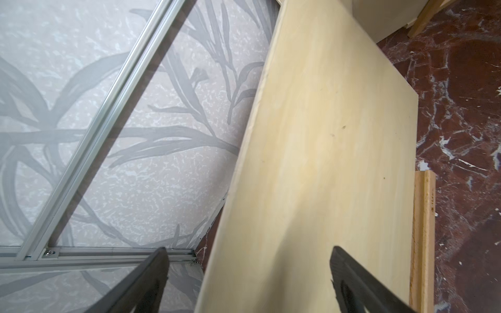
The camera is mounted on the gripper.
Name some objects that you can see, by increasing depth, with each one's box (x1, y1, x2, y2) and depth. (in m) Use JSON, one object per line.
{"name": "wooden plank", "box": [195, 0, 418, 313], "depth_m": 0.158}
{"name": "wooden plank", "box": [409, 171, 436, 313], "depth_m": 0.239}
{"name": "aluminum profile frame", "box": [15, 0, 184, 262], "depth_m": 0.336}
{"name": "wooden plank", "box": [408, 0, 444, 38], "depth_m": 0.346}
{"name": "aluminum profile frame", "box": [0, 247, 196, 274], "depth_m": 0.397}

